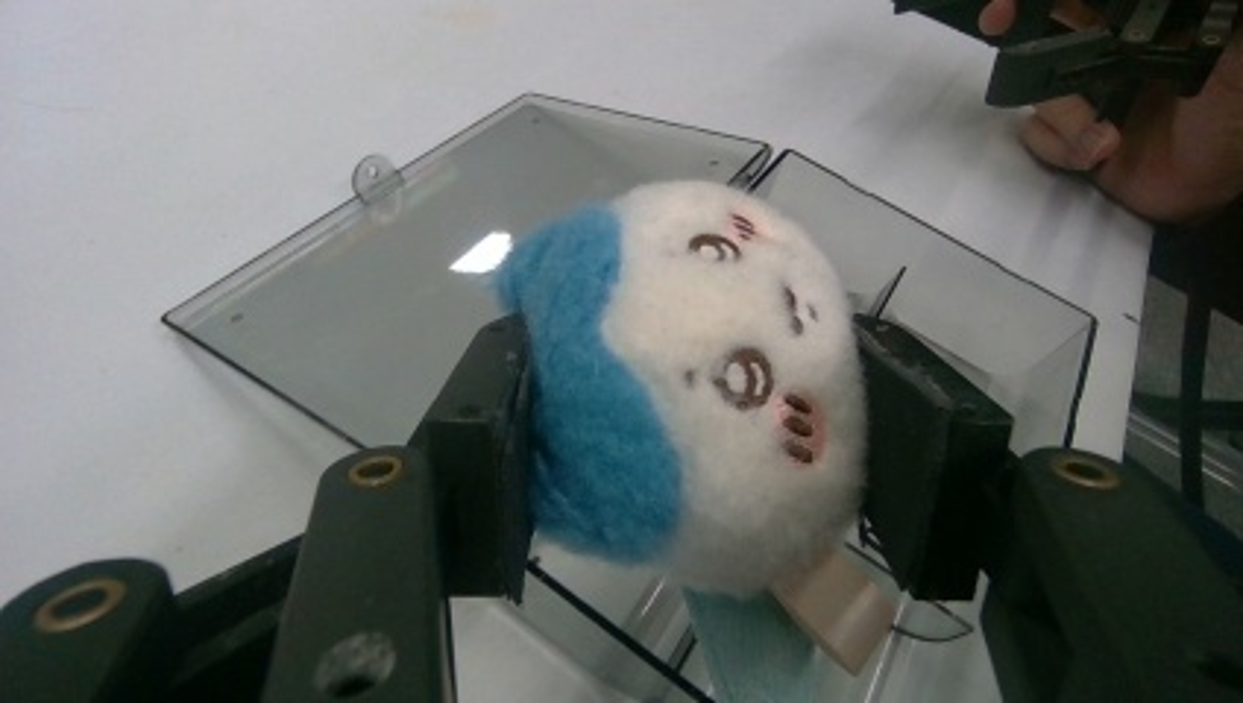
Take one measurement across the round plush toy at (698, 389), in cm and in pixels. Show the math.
True size ≈ 4.6 cm
Edges: (536, 416), (857, 363)
Size in the image = √((857 − 536)² + (416 − 363)²) = 325 px
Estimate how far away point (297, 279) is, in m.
0.222
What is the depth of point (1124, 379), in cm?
26.4
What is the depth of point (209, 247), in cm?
22.4
